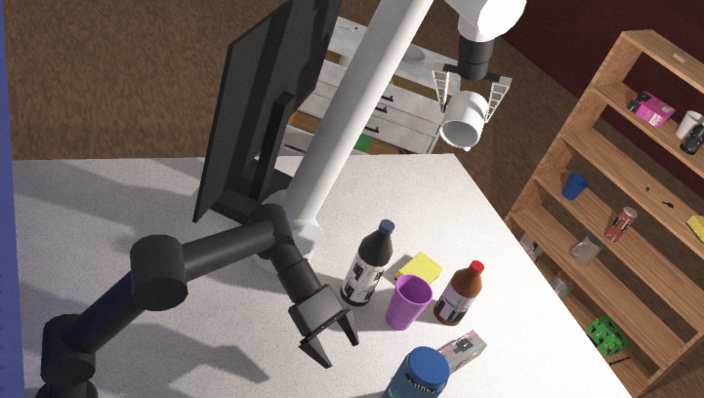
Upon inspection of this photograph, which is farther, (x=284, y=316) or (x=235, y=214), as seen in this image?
(x=235, y=214)

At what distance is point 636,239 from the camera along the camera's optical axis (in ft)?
7.77

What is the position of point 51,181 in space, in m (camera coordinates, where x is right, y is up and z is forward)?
(-0.632, 0.036, 1.352)

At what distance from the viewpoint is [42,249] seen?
1221 millimetres

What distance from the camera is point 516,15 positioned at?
3.657 feet

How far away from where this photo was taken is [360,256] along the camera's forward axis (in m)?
1.28

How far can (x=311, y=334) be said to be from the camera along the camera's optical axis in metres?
1.10

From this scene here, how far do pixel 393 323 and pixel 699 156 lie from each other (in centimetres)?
133.2

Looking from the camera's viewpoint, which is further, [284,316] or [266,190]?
[266,190]

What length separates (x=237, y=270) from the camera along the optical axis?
1327 mm

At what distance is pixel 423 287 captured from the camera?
4.355 feet

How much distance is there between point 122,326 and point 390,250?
1.835ft

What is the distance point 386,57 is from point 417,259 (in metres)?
0.55

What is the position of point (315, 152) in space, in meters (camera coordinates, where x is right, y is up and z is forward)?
(-0.068, 0.087, 1.207)

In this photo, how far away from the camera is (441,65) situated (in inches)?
50.78

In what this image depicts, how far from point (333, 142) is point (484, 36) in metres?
0.33

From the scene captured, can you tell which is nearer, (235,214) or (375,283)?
(375,283)
